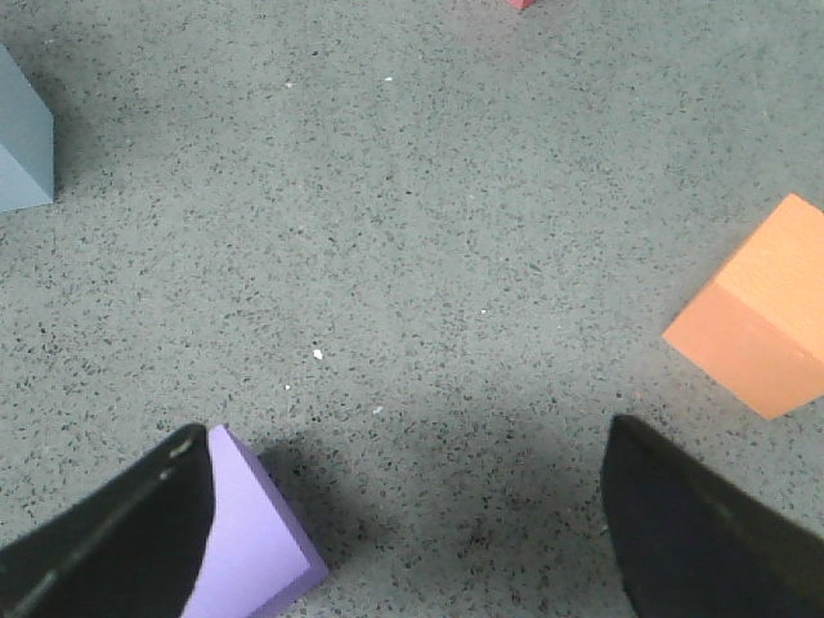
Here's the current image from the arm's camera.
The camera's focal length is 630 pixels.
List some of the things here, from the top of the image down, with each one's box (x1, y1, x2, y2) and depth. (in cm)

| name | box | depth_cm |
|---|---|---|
| orange block | [663, 194, 824, 418] | 25.5 |
| purple block | [182, 426, 328, 618] | 21.1 |

